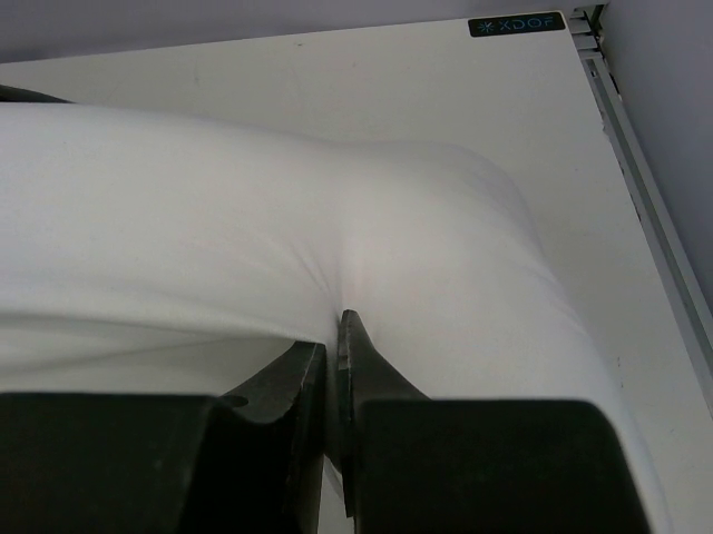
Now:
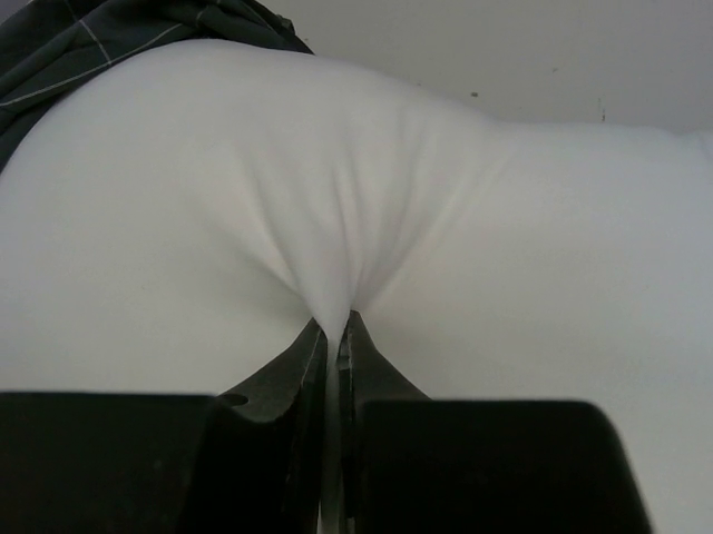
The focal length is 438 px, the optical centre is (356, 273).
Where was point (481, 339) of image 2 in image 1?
hidden
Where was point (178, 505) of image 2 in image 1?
on the gripper
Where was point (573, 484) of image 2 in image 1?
on the gripper
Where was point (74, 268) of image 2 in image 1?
out of view
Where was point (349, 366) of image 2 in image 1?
on the gripper
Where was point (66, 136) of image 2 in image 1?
out of view
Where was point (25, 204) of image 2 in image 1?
out of view
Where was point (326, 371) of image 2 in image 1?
on the gripper
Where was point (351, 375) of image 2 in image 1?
on the gripper
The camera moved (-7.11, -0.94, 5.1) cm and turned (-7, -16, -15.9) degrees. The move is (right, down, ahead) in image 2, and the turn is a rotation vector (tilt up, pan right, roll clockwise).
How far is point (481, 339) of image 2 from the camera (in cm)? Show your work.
Match in image 1: hidden, so can't triangulate
Depth by eye ~ 25.2 cm
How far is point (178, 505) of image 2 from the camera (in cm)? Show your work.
Match in image 1: it moves with the camera, so can't triangulate
Depth by eye ~ 3.0 cm
